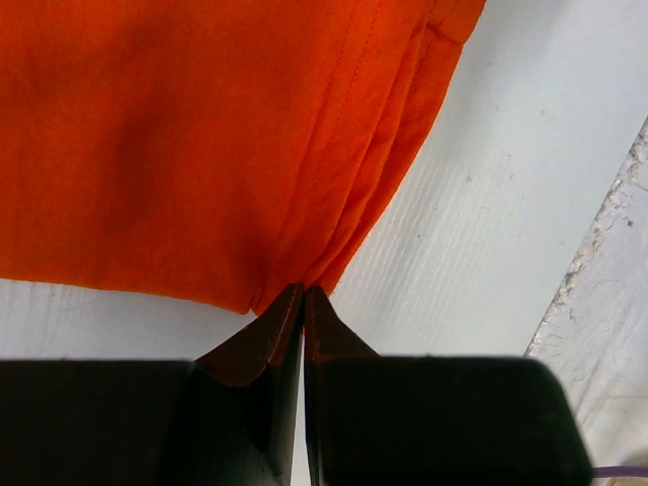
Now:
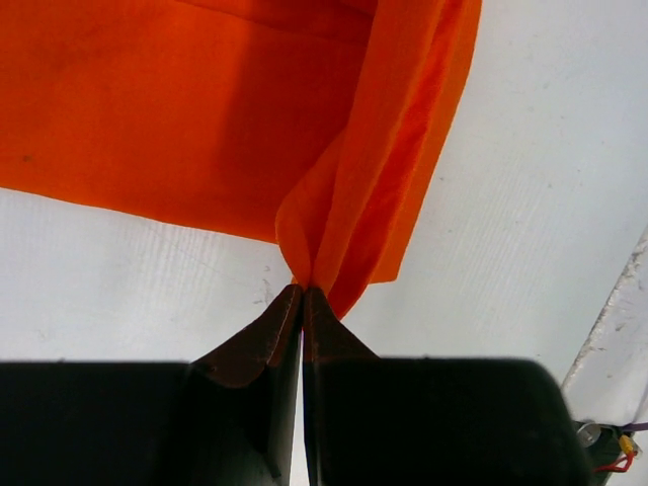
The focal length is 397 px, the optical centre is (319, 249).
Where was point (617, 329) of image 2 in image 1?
hidden
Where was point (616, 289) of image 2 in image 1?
[544, 321]
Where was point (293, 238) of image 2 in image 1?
moved
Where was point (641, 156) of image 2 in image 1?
[587, 137]
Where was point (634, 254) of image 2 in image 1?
[568, 275]
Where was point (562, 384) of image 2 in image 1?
hidden
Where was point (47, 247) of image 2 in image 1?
out of view
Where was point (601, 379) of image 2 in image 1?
hidden
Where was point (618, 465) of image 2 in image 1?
out of view
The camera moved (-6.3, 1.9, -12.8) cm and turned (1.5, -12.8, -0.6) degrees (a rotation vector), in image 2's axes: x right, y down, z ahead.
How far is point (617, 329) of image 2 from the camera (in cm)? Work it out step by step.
In image 1: hidden, so can't triangulate
Depth ≈ 35.3 cm
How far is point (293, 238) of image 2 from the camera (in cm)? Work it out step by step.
In image 1: it moved, so can't triangulate
Depth ≈ 14.6 cm
